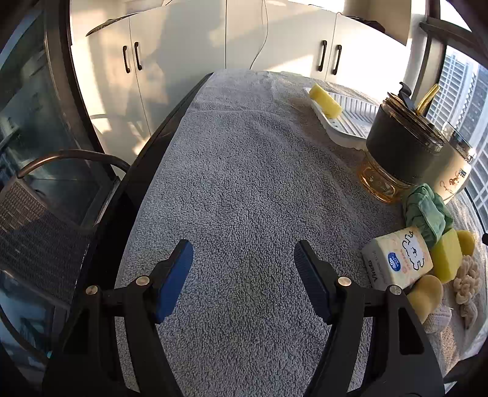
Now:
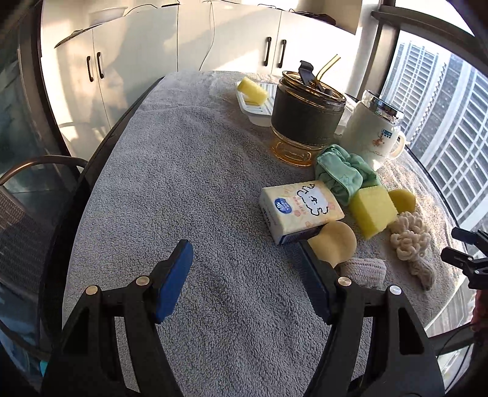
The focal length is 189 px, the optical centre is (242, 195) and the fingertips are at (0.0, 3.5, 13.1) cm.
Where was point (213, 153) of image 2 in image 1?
[301, 179]
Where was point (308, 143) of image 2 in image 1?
[402, 180]
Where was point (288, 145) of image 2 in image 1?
[378, 177]
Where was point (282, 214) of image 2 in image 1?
[394, 272]
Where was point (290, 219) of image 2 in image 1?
[399, 277]
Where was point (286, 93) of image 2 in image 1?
[392, 119]
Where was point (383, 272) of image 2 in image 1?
[449, 320]
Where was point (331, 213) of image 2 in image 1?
[425, 266]
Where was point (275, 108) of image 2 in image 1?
[374, 132]
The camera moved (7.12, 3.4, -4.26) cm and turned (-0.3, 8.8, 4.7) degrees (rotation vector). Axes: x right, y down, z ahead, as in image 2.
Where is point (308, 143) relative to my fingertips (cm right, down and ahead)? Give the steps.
Same point in image 1: (402, 180)
Lens distortion: too large to triangulate
Estimated depth ≈ 21.1 cm
Right of the camera ≈ 8.0 cm
Down from the camera ≈ -6.2 cm
From the fingertips = (right, down, depth) − fingertips = (8.0, -6.2, 21.1) − (0.0, 3.5, 13.1) = (8.0, -9.7, 8.0) cm
If I closed now, would that point be between the fingertips? no
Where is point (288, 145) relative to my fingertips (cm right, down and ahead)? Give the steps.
Same point in image 1: (378, 177)
Lens distortion: too large to triangulate
Estimated depth ≈ 22.7 cm
Right of the camera ≈ 5.8 cm
Down from the camera ≈ -6.2 cm
From the fingertips = (right, down, depth) − fingertips = (5.8, -6.2, 22.7) − (0.0, 3.5, 13.1) = (5.8, -9.7, 9.6) cm
If I closed now, would that point be between the fingertips? no
